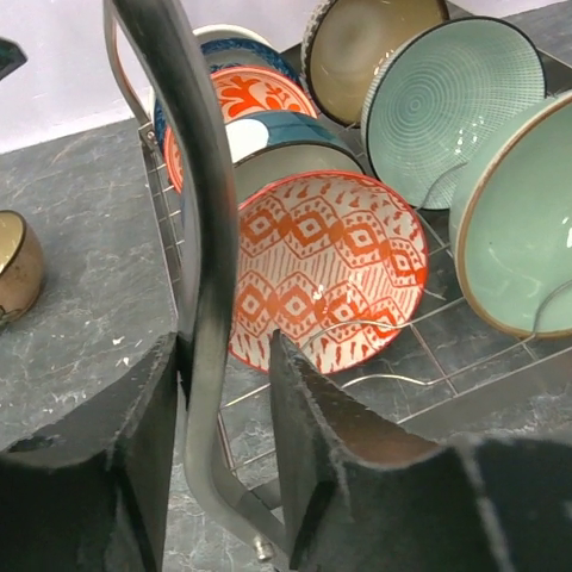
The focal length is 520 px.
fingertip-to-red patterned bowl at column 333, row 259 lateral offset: 61 mm to the right
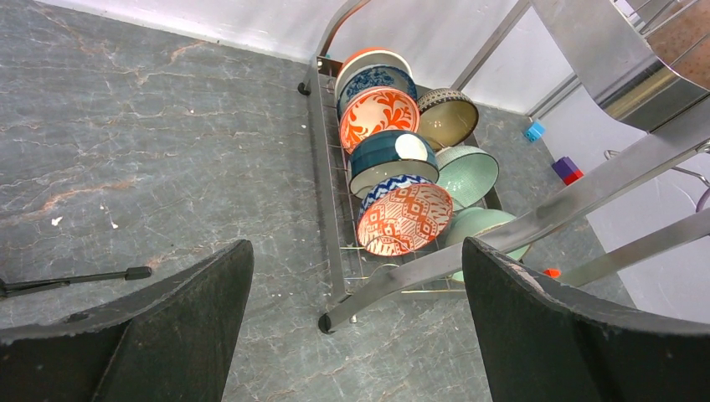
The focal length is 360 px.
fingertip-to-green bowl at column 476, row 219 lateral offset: 143 mm to the right
